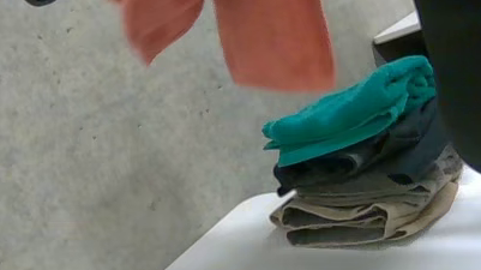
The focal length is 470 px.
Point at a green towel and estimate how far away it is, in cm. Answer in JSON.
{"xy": [349, 117], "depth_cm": 58.0}
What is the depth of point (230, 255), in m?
0.77
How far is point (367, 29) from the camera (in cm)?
173.2
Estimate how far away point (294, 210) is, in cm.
67.0
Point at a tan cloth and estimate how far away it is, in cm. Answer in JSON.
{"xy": [314, 222], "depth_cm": 64.8}
